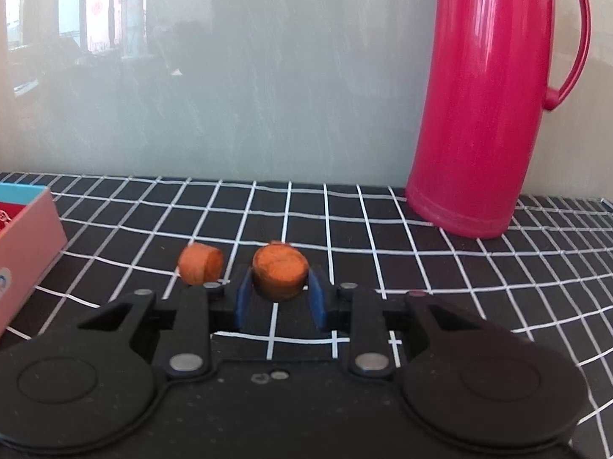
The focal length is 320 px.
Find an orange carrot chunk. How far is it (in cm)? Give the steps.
Position in the image: (201, 261)
Edge pixels: (178, 260), (221, 269)
Size in pixels = √((221 − 178)² + (269 − 260)²) = 44 px
Real size ≈ 3.0 cm
Distance from the camera = focal length × real size / size in pixels = 320 × 3.0 / 44 = 21.8 cm
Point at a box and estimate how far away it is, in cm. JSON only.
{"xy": [15, 250], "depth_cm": 16.7}
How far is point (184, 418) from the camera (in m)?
0.041
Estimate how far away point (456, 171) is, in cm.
26.5
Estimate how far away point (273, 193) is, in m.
0.333
